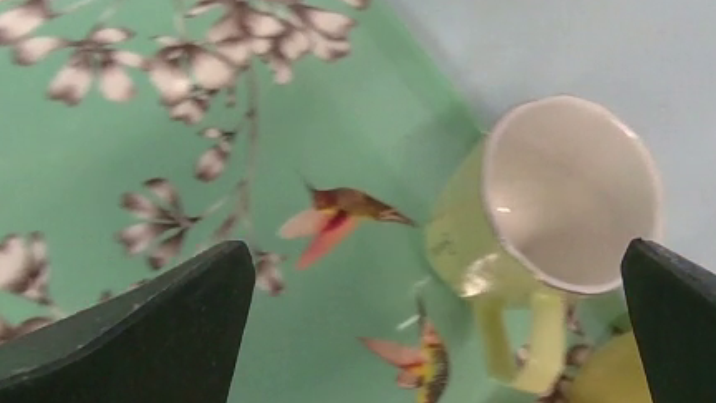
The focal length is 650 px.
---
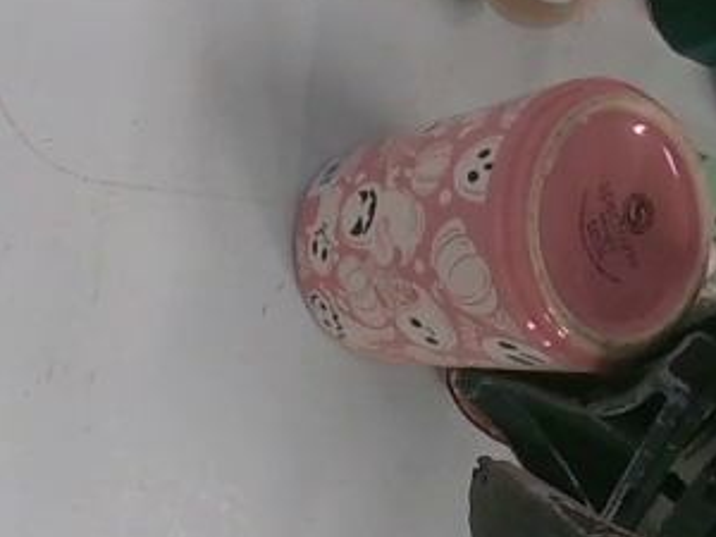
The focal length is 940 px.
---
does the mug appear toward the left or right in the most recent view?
Right
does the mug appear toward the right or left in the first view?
Right
